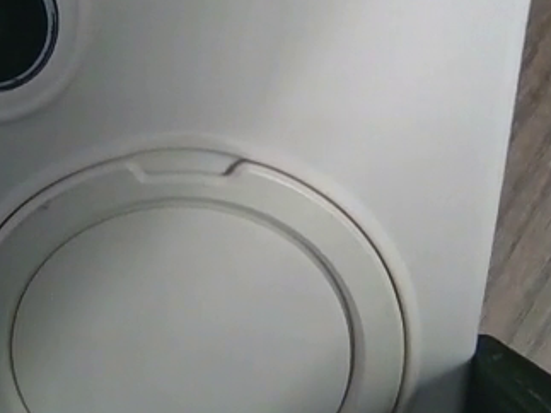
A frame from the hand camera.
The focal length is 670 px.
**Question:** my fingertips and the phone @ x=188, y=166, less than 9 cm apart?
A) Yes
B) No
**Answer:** A)

